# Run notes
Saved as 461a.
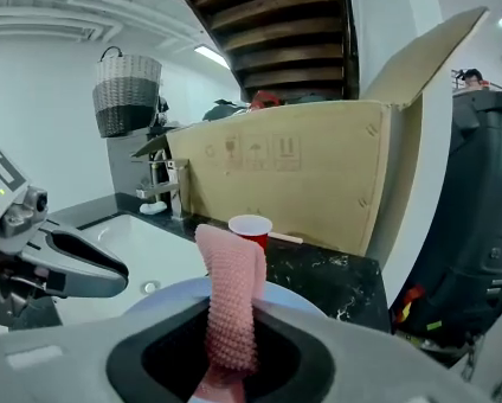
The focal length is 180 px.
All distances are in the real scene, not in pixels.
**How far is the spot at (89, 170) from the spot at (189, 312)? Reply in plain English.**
roughly 2481 mm

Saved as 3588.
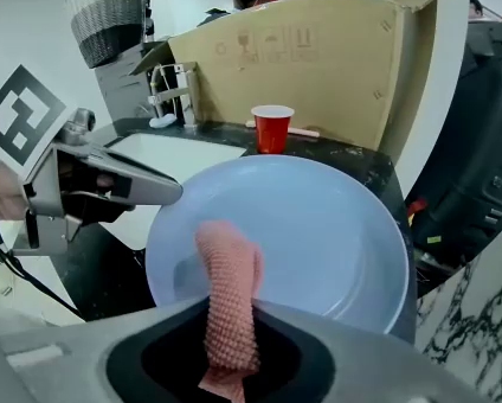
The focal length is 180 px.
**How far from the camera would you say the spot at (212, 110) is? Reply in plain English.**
Around 482 mm.

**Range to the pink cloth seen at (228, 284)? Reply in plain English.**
The pink cloth seen at (228, 284) sits about 85 mm away.

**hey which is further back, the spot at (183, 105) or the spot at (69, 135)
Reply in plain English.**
The spot at (183, 105).

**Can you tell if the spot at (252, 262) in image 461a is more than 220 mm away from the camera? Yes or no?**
no

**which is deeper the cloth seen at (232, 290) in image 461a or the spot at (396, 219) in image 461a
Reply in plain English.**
The spot at (396, 219) in image 461a.

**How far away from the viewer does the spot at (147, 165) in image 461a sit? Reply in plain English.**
I'd say 769 mm.

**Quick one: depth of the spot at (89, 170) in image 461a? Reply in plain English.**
Close to 1638 mm.

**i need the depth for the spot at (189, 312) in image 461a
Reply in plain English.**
About 79 mm from the camera.

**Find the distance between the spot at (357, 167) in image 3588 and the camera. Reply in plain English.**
313 mm.

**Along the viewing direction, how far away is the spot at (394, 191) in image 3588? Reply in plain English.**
262 mm or so.

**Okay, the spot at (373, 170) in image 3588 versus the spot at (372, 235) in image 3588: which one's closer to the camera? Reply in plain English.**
The spot at (372, 235) in image 3588 sits closer.

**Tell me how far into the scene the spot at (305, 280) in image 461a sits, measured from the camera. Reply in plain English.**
Approximately 287 mm.

